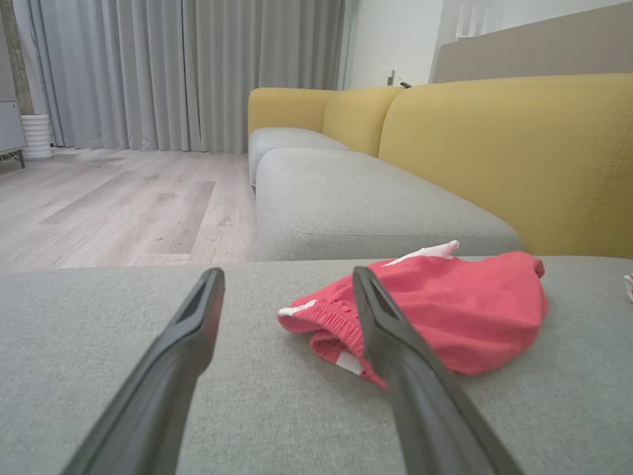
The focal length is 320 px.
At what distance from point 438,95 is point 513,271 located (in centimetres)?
107.9

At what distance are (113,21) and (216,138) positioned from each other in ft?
4.474

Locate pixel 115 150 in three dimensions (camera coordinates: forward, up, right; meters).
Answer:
(3.076, 0.882, -2.010)

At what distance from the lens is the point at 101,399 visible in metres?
0.190

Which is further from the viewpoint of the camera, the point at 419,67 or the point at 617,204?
the point at 419,67

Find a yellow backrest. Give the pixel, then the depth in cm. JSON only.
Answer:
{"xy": [523, 152], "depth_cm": 81.5}

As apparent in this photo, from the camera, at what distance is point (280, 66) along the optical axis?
329.6 cm

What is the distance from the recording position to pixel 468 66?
1512 millimetres

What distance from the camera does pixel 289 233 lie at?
0.649 meters

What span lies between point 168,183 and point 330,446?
2242 millimetres

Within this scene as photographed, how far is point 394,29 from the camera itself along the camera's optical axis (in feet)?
7.170

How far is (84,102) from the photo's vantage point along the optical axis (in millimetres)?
2974

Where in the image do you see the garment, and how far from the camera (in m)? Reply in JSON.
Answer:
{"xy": [457, 310], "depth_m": 0.247}

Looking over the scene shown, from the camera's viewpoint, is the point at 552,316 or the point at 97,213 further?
the point at 97,213

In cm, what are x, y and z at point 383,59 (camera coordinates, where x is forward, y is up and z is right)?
(235.7, 125.5, 46.6)

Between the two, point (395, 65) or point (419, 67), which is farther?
point (395, 65)

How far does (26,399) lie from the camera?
0.602 feet

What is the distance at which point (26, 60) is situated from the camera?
8.448ft

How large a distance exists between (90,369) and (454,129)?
1.148 m
